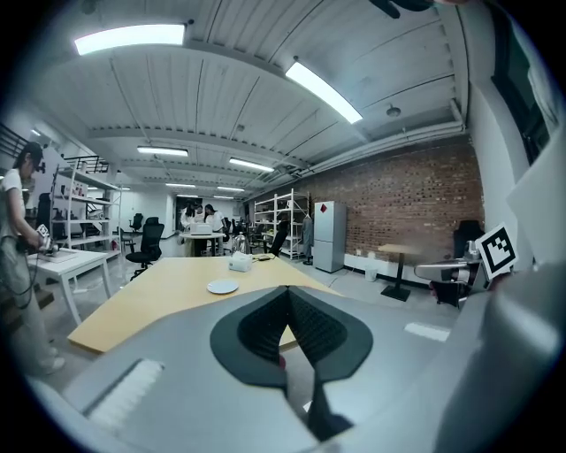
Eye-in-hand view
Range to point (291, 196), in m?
3.830
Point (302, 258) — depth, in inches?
146.5
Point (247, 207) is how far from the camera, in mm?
5641
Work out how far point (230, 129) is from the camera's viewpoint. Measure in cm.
221.7
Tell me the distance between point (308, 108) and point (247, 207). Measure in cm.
454.8
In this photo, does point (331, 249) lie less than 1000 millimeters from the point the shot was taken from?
No
